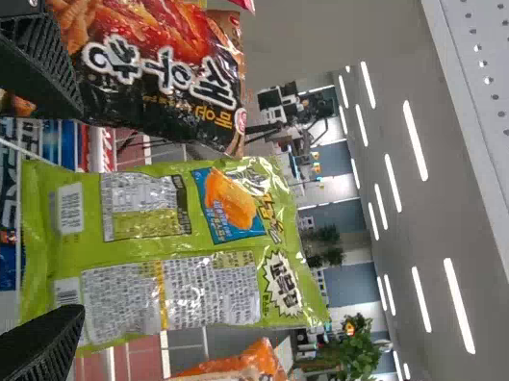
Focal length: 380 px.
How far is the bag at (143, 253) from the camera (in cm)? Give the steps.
True span ≈ 22.1 cm
Endpoints: (27, 255), (300, 252)
Span in pixels = √((300 - 27)² + (255 - 252)²) = 273 px
Depth = focal length × true span / span in pixels = 380 × 22.1 / 273 = 30.8 cm
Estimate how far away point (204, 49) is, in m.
0.344
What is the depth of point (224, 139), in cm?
34.2
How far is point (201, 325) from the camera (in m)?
0.283
